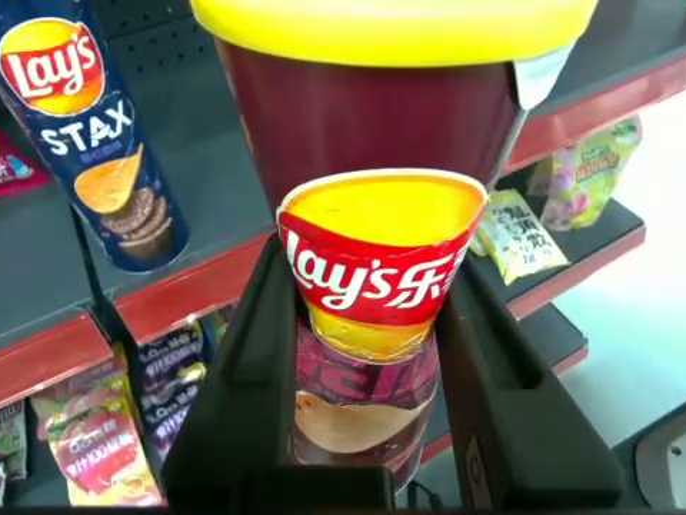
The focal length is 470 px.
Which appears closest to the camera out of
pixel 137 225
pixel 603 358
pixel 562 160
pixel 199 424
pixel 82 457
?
pixel 199 424

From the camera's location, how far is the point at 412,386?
0.121 meters

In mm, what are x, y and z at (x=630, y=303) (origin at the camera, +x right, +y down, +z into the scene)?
(853, 138, 1408)

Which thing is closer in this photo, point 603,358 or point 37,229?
point 37,229

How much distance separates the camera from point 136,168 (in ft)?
0.962

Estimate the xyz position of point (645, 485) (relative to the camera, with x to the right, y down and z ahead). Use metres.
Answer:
(0.226, 0.171, 0.353)

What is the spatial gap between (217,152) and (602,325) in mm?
1302

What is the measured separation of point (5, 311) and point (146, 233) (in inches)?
4.76

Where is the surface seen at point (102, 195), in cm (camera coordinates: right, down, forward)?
(-15.2, -3.9, 29.1)

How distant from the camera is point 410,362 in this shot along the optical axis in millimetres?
114

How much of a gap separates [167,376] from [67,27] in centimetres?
58.6

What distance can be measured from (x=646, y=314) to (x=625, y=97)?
113.6 centimetres

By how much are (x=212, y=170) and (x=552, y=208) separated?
0.686 meters

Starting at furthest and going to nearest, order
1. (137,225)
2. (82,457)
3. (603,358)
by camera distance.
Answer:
(603,358) > (82,457) > (137,225)

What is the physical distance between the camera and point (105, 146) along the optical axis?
0.270m

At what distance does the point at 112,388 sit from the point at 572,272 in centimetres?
80.4

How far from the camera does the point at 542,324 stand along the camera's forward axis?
124.0 cm

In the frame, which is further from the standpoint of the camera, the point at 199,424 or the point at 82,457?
the point at 82,457

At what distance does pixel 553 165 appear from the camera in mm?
819

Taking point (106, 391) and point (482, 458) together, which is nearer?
point (482, 458)

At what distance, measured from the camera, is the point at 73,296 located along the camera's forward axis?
333 mm

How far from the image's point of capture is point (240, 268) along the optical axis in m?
0.360

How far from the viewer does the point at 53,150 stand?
0.263 metres
